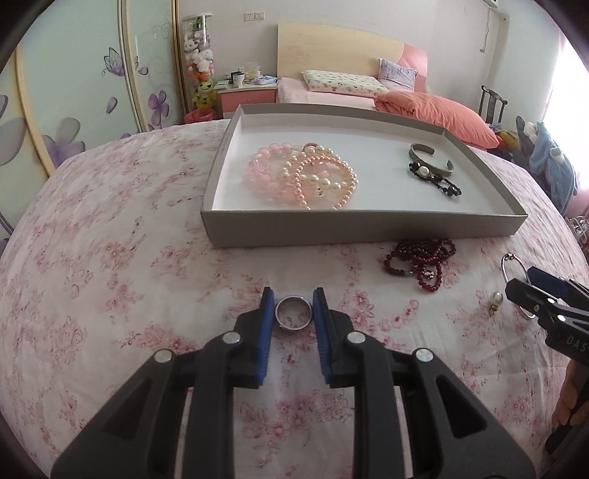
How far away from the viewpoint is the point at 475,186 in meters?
0.23

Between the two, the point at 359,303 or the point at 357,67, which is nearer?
the point at 359,303

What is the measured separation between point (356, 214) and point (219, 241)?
88mm

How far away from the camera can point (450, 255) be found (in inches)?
6.02

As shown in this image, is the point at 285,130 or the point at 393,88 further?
the point at 393,88

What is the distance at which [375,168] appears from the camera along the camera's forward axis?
22.3 centimetres

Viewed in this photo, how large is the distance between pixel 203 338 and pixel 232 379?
61 millimetres

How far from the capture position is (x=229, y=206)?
17.2 cm

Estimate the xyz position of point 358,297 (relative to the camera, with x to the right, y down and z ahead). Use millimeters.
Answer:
(40, 35, 133)

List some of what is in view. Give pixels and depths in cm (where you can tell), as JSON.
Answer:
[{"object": "pink floral bedspread", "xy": [110, 258], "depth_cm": 13.8}, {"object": "silver ring", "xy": [293, 312]}, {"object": "grey tray", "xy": [331, 230], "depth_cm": 14.2}, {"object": "small pearl earring", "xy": [497, 300]}]

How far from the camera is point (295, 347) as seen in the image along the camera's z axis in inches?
4.43

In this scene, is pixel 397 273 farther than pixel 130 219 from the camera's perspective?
No

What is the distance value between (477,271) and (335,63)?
213.3cm

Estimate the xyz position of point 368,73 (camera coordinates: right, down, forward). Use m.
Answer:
(0.701, -1.553, 1.603)

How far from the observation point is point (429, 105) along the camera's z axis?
0.87 meters

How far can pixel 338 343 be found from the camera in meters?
0.07

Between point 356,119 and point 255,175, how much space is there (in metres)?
0.19

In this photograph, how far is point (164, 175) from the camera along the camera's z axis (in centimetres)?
20.7
